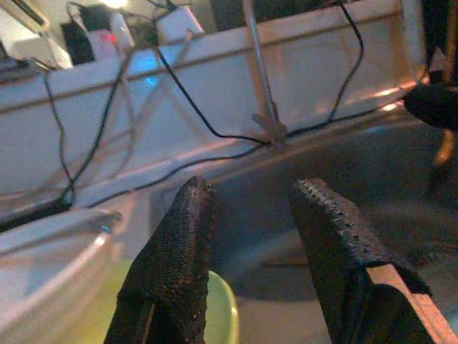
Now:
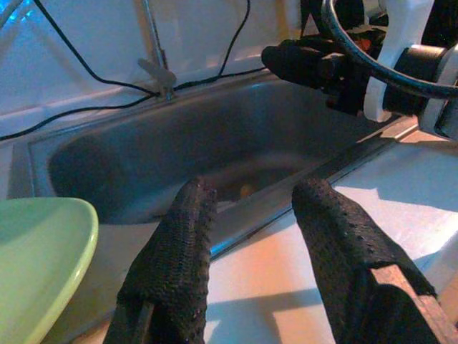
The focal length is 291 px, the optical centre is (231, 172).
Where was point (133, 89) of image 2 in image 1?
[246, 140]
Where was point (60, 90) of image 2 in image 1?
[186, 144]
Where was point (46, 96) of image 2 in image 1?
[175, 150]
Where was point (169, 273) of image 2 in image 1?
on the gripper
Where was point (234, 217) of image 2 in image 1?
hidden
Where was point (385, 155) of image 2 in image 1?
out of view
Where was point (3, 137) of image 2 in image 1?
[142, 185]
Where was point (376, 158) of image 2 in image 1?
out of view
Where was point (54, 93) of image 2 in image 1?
[181, 147]
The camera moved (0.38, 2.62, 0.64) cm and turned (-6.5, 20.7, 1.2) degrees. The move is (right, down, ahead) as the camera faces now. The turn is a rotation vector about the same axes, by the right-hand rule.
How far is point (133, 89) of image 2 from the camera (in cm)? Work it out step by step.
Match in image 1: (246, 140)
Lens distortion: small
Without the rotation = (246, 140) rotated by (6.5, -20.7, -1.2) degrees = (136, 104)
Disparity in y = 104 - 89 = 15 px
Pixels from centre = 104 - 172 = -68 px
Depth = (focal length · move down - pixels from centre · move ahead) / disparity = (291 · 2.62 - (-68) · 0.64) / 15 = (762.42 - (-43.52)) / 15 = 805.94 / 15 = 53.7 cm
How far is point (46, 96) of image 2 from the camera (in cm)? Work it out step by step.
Match in image 1: (175, 150)
Lens distortion: small
Without the rotation = (175, 150) rotated by (6.5, -20.7, -1.2) degrees = (49, 113)
Disparity in y = 113 - 96 = 17 px
Pixels from centre = 113 - 172 = -59 px
Depth = (focal length · move down - pixels from centre · move ahead) / disparity = (291 · 2.62 - (-59) · 0.64) / 17 = (762.42 - (-37.76)) / 17 = 800.18 / 17 = 47.1 cm
